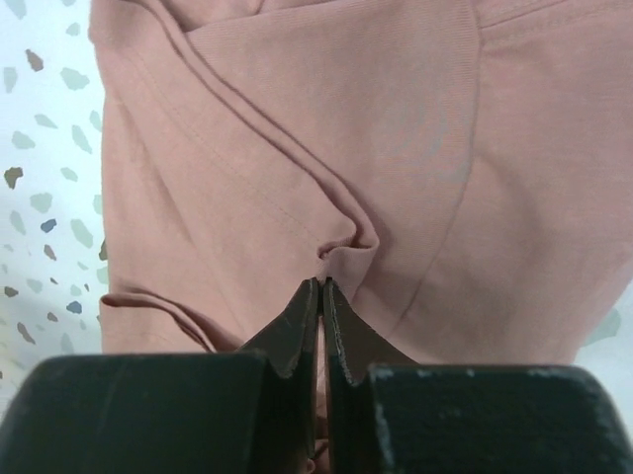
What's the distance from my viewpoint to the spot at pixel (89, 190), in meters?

0.209

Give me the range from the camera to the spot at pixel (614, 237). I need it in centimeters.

12.2

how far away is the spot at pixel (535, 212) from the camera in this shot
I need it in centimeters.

12.9

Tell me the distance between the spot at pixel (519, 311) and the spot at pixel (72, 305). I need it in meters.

0.264

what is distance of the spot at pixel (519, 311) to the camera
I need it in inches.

5.6

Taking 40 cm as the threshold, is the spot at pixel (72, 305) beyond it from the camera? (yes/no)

no

